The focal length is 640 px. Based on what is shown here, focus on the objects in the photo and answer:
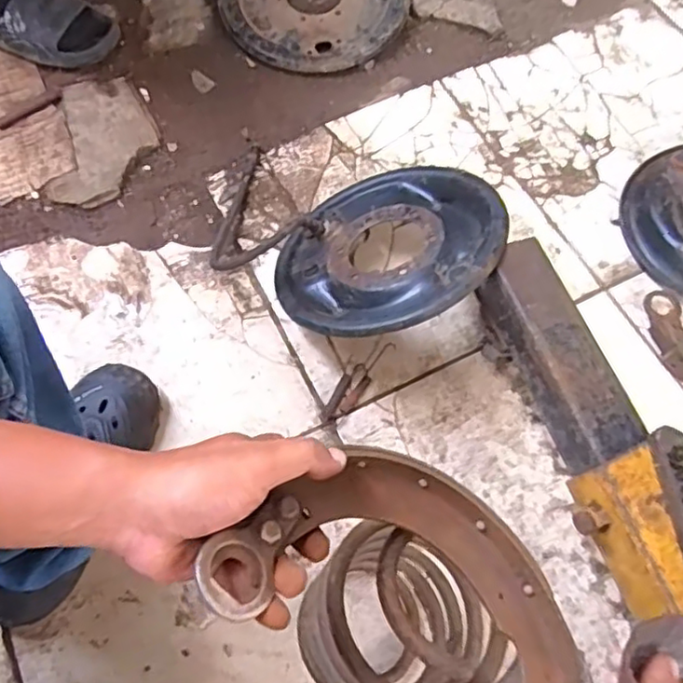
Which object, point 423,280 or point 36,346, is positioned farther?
point 423,280

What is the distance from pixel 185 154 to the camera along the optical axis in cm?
90.8

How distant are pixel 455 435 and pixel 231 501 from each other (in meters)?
0.490

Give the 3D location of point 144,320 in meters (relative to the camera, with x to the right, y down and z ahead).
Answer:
(-0.253, -0.028, 0.797)

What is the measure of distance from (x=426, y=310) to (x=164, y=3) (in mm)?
734

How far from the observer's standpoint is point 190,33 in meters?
0.978

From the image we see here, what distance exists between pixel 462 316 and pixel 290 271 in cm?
22.9

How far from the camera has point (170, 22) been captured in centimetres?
98.1

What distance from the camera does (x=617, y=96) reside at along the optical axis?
0.993 m

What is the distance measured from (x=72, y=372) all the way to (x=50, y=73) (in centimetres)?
49.2

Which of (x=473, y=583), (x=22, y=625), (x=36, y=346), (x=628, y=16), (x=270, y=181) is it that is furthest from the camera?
(x=628, y=16)

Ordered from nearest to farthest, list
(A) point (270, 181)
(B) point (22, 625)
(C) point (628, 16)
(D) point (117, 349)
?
(B) point (22, 625) < (D) point (117, 349) < (A) point (270, 181) < (C) point (628, 16)

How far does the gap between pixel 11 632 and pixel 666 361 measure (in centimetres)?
79.2

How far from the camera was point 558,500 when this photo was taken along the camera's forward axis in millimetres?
762

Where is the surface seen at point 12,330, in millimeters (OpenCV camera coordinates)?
(-210, -7, 388)

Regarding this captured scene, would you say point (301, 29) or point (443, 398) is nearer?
point (443, 398)

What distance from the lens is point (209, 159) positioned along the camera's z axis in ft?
2.965

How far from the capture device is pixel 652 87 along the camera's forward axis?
3.296 feet

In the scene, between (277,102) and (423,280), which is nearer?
(423,280)

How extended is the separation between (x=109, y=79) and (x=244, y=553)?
0.841m

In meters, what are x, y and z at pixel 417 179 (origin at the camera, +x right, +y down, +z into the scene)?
(0.094, -0.207, 0.814)

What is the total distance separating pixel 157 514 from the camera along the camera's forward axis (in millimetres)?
315

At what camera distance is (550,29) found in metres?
1.031
